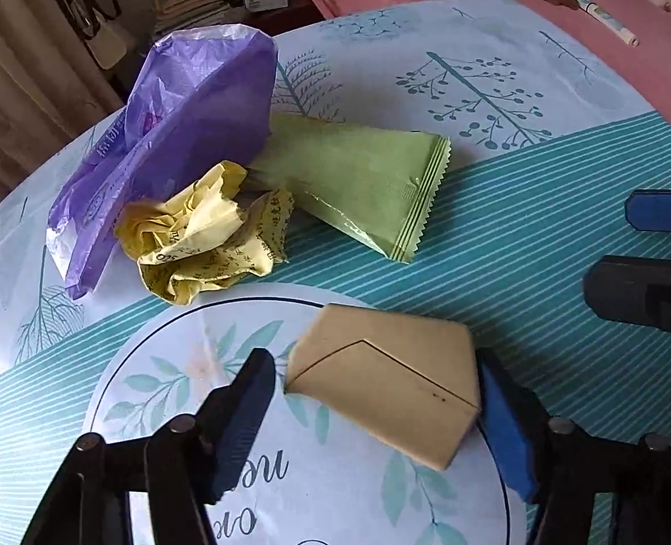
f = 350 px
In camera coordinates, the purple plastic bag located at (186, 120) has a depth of 11.2 centimeters.
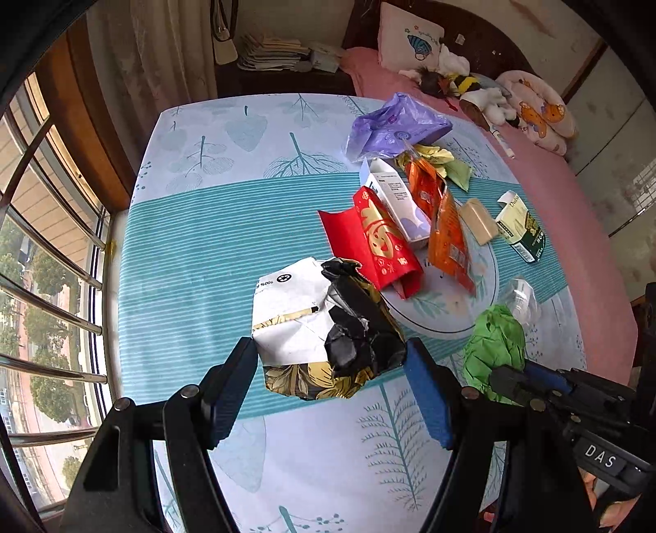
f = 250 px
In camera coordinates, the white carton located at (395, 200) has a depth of 24.1 centimeters.
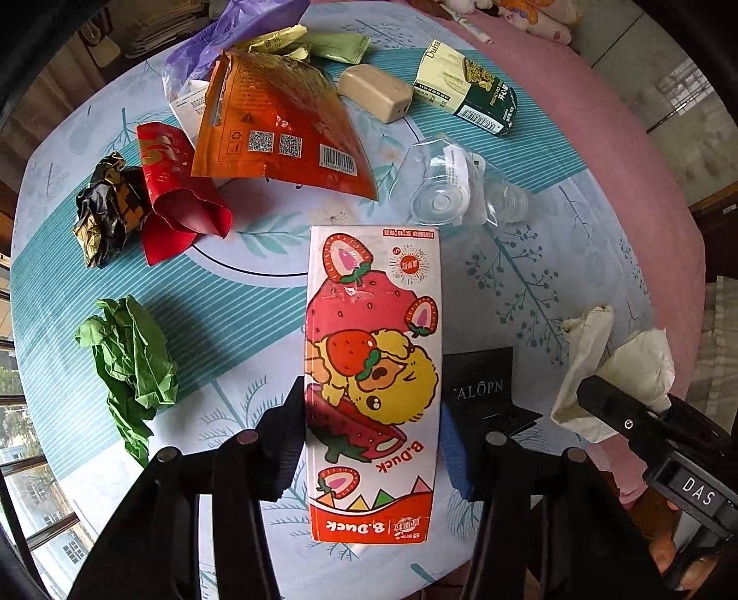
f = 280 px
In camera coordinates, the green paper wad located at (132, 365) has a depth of 10.4 centimeters.
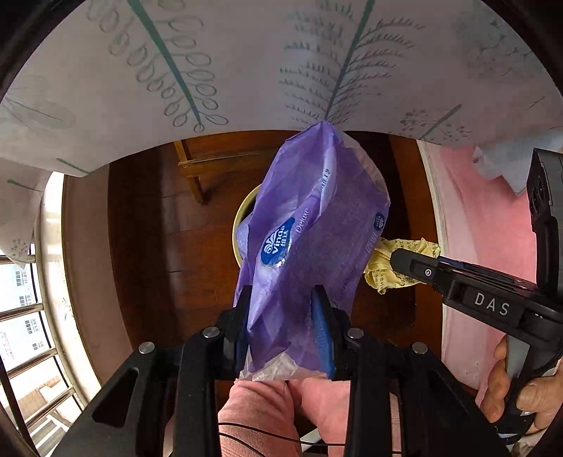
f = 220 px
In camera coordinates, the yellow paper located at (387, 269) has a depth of 15.7 centimeters.
